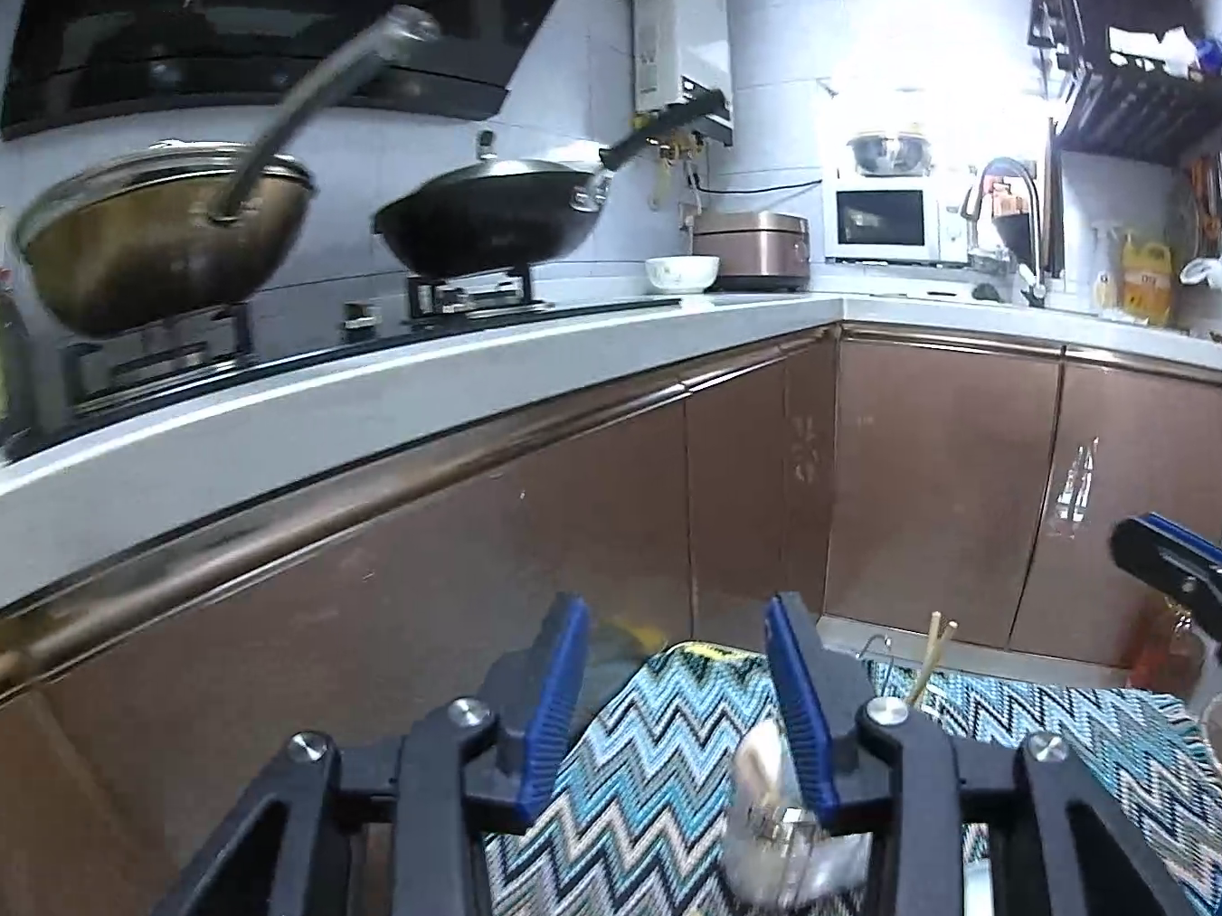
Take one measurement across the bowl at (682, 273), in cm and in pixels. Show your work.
Real span ≈ 17.0 cm
Edges: (647, 278), (718, 272)
Apparent span = √((718 − 647)² + (278 − 272)²) = 71 px
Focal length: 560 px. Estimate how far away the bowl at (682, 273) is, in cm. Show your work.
Distance = focal length × real span / apparent span = 560 × 17.0 / 71 = 134.1 cm
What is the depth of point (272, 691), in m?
0.211
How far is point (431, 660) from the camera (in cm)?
30.7
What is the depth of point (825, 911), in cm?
26.7
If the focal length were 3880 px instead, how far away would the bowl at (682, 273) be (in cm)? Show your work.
Distance = focal length × real span / apparent span = 3880 × 17.0 / 71 = 929.0 cm
